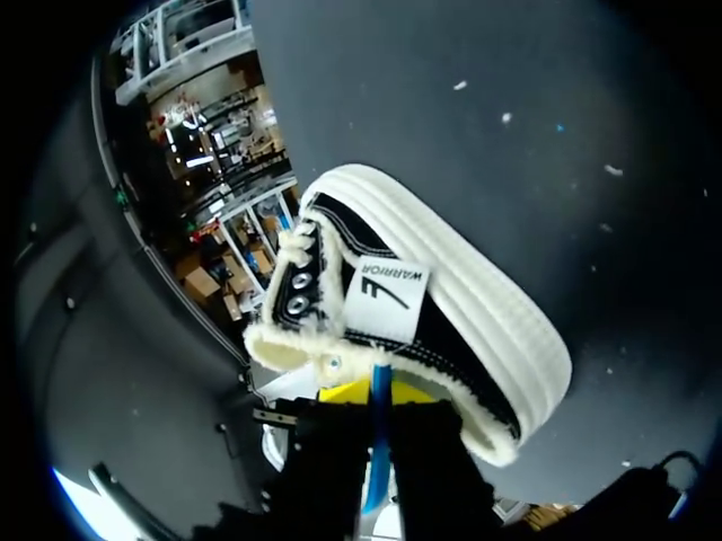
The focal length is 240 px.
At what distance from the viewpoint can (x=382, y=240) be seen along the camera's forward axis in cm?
12.0

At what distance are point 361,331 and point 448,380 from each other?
0.043 metres

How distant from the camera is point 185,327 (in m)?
2.697

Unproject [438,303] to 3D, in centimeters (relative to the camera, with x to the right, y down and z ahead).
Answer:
(2.6, 0.7, 9.8)

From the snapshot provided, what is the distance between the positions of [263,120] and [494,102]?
4.583 metres

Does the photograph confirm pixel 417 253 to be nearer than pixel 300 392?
Yes

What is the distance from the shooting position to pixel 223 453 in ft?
8.407

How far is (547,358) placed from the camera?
7.0 cm

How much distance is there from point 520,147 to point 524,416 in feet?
0.320

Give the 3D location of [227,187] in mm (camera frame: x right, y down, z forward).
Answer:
(-1678, -1128, 2093)

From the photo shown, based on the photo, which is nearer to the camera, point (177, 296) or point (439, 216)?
point (439, 216)

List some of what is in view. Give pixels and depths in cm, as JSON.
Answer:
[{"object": "insole", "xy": [379, 441], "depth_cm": 7.9}, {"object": "shoe", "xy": [452, 304], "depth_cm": 9.6}]

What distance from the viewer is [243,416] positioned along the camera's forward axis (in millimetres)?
3313

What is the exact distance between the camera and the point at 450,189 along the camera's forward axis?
0.337ft

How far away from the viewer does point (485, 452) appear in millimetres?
72

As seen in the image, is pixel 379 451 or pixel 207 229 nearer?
pixel 379 451

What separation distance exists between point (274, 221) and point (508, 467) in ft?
9.180

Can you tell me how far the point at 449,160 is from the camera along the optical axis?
3.61 inches
